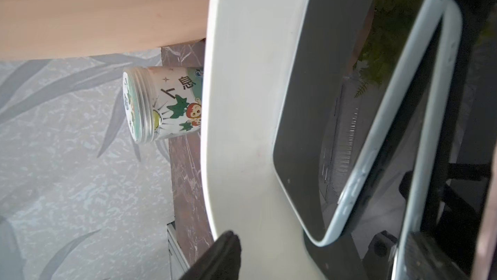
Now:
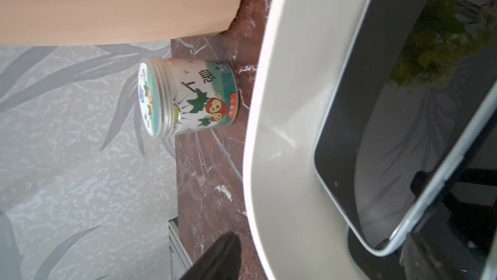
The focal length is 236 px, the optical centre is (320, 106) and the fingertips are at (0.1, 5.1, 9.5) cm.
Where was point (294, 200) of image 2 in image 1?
[254, 199]
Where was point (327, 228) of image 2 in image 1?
[286, 225]
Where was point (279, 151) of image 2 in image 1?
[236, 151]
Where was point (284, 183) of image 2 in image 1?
[244, 183]
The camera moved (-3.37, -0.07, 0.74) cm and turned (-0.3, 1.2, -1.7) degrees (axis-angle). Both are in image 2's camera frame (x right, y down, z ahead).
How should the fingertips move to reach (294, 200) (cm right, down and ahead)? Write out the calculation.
Same point in image 1: (254, 199)
Lens distortion: small
Without the rotation = (254, 199) rotated by (0.3, -1.2, 1.7) degrees = (246, 196)
Parallax in x = 246 - 294 = -48 px
Pixels from centre = 246 - 320 = -74 px
Depth = (focal length · move right - pixels from centre · move ahead) / parallax = (236 · (-3.37) - (-74) · 0.74) / (-48) = (-795.32 - (-54.76)) / (-48) = -740.56 / (-48) = 15.4 cm
Right of the camera ≈ -1.7 cm
Down from the camera ≈ 5.7 cm
Offset = (right, down, depth) - fingertips = (-1.7, 5.7, 15.4) - (0.1, 5.1, 9.5) = (-1.8, 0.6, 5.9) cm
Between the fingers? no
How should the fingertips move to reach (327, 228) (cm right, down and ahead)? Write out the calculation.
Same point in image 1: (286, 225)
Lens distortion: small
Without the rotation = (286, 225) rotated by (0.3, -1.2, 1.7) degrees = (278, 223)
Parallax in x = 278 - 327 = -49 px
Pixels from centre = 278 - 320 = -42 px
Depth = (focal length · move right - pixels from centre · move ahead) / parallax = (236 · (-3.37) - (-42) · 0.74) / (-49) = (-795.32 - (-31.08)) / (-49) = -764.24 / (-49) = 15.6 cm
Right of the camera ≈ 0.4 cm
Down from the camera ≈ 7.5 cm
Offset = (right, down, depth) - fingertips = (0.4, 7.5, 15.6) - (0.1, 5.1, 9.5) = (0.3, 2.4, 6.1) cm
Between the fingers? no
